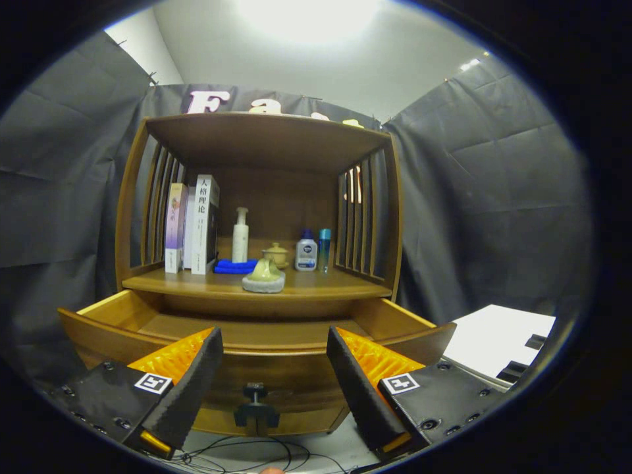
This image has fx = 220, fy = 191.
In this image, the depth of the countertop at <314, 284> is roughly 18 inches.
Between the drawer at <248, 332> and the spot at <336, 279>, the one closer to the camera is the drawer at <248, 332>.
distance from the spot at <145, 255> to the countertop at <314, 284> is roughly 16 inches
Seen from the camera, the spot at <461, 197> lies at a depth of 36 inches.
The distance between the lens and the spot at <145, 255> is 15 inches.
In this image, the depth of the spot at <305, 122> is roughly 15 inches.
